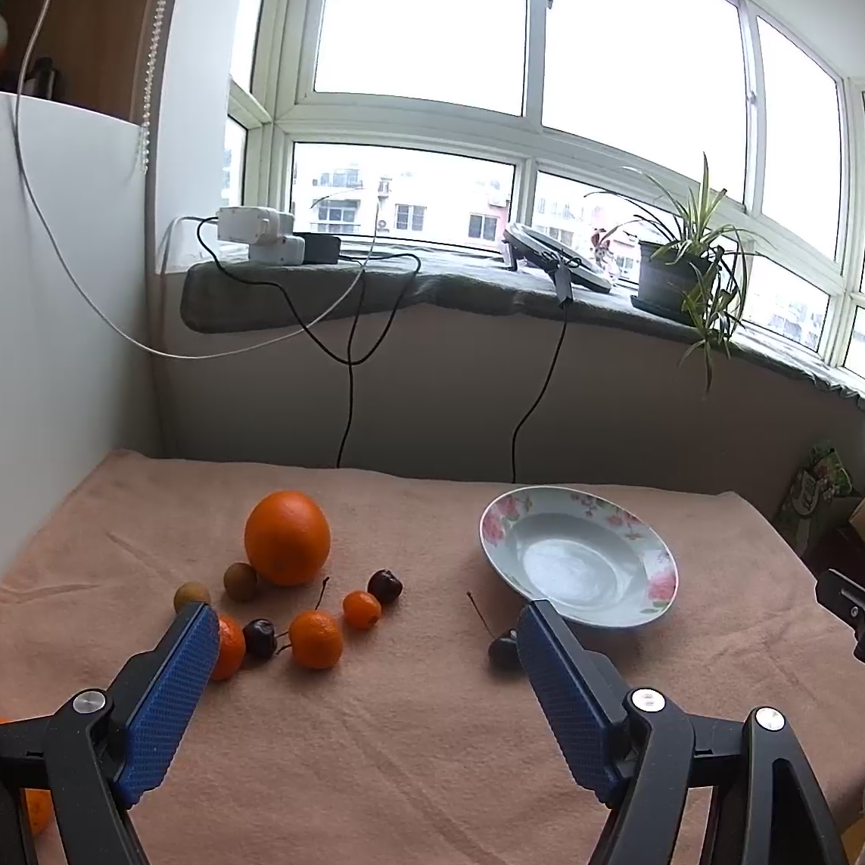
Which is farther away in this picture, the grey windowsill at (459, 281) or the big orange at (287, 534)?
grey windowsill

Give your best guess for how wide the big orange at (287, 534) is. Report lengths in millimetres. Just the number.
63

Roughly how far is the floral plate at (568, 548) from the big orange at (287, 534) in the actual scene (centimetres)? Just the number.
24.9

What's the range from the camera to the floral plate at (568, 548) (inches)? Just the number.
15.4

